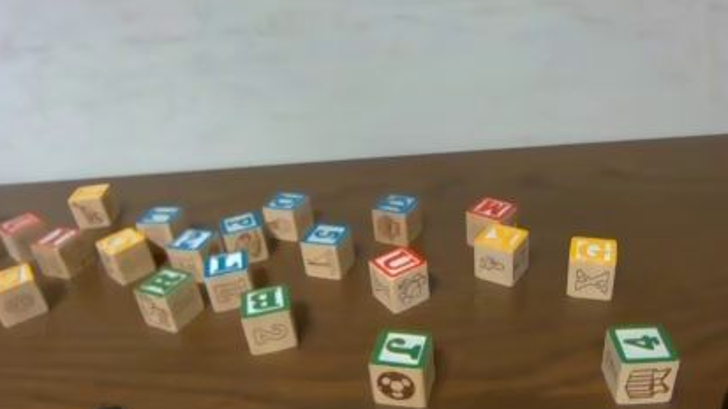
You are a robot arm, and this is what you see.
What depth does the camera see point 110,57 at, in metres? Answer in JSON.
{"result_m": 0.607}

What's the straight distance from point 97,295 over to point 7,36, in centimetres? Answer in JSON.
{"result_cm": 31.7}

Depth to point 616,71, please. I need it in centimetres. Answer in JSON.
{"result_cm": 57.0}

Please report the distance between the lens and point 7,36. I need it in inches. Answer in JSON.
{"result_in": 23.9}

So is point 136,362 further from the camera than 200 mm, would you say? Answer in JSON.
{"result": true}

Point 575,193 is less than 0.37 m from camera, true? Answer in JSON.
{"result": false}

